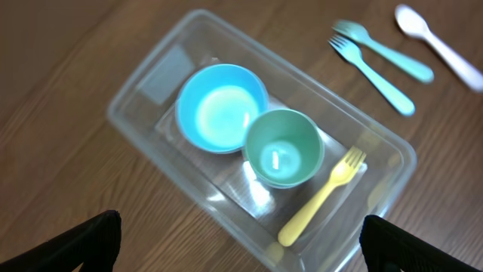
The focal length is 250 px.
- claw tip to the blue bowl at (222, 102) distance: 11.3 inches.
- range to the container at (252, 208) from gripper tips: 10.3 inches.
- gripper tip distance to the yellow fork at (344, 170): 10.5 inches.
